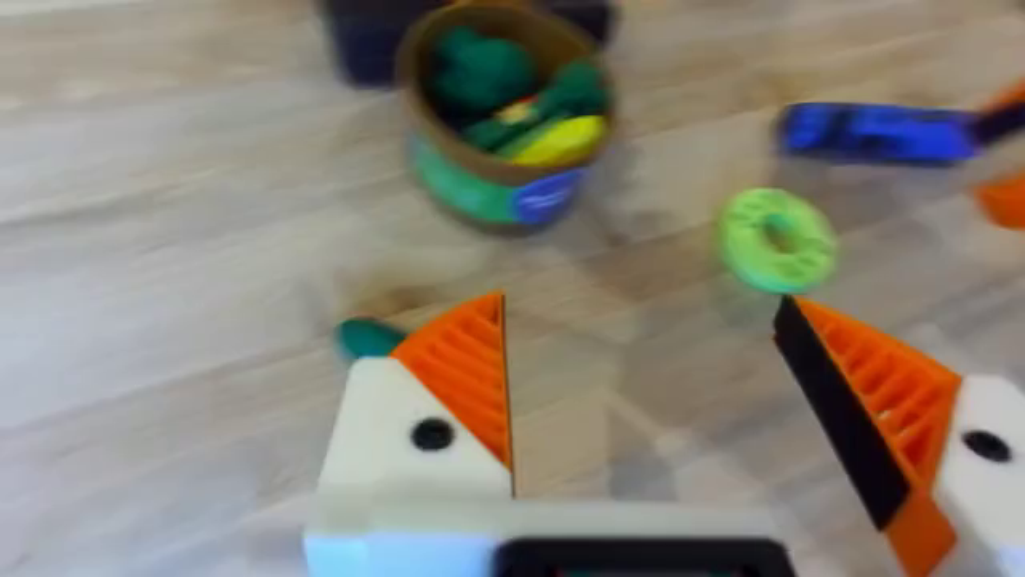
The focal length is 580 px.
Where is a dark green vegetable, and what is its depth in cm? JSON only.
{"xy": [369, 335], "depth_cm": 35.2}
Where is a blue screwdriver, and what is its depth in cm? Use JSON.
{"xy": [873, 132], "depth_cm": 50.4}
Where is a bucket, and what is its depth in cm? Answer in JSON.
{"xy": [498, 137], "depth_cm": 37.7}
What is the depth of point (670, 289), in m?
0.44
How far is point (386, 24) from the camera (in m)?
0.42
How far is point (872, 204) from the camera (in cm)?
51.6
